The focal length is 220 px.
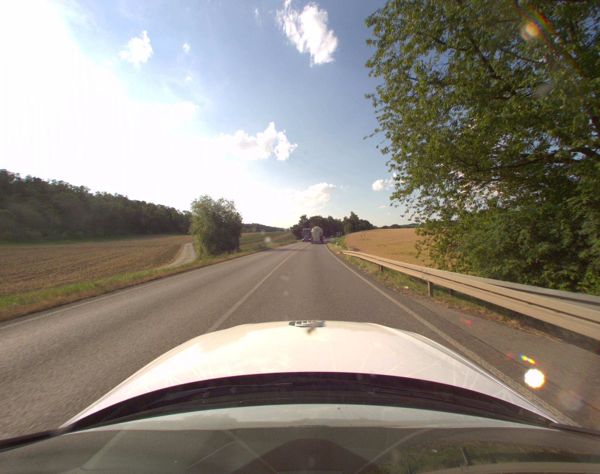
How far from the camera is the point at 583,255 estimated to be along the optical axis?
200 inches

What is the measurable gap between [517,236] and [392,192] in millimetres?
6702

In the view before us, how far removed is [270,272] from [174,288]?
396cm

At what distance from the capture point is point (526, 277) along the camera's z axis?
5.97 m

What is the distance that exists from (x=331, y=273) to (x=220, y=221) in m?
24.3

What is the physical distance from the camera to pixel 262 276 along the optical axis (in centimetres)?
884

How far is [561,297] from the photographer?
406 cm

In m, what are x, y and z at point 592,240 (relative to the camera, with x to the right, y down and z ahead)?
(6.06, 0.11, 4.72)

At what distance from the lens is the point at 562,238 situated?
5192mm

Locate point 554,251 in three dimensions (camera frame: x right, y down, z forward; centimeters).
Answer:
(626, 40, 562)

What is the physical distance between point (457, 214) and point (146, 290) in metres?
11.0

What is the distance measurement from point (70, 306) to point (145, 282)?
9.25 ft

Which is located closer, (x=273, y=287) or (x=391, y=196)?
(x=273, y=287)

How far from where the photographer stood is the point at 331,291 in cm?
631

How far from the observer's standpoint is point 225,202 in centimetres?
3212

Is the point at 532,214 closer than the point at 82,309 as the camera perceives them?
No

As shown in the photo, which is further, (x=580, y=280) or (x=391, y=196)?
(x=391, y=196)

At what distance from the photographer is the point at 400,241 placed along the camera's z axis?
217 feet

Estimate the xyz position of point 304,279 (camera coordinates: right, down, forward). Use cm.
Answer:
(3, 157, 815)

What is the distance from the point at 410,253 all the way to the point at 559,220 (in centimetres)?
3453

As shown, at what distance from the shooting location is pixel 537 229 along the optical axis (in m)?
5.81

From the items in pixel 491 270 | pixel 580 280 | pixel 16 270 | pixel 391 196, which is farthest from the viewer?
pixel 16 270

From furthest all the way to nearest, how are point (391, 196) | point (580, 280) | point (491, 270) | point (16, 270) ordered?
1. point (16, 270)
2. point (391, 196)
3. point (491, 270)
4. point (580, 280)
